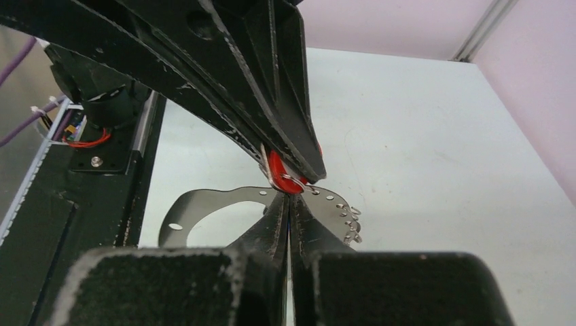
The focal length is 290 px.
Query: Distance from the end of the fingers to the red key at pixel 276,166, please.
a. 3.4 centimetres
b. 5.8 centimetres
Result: a.
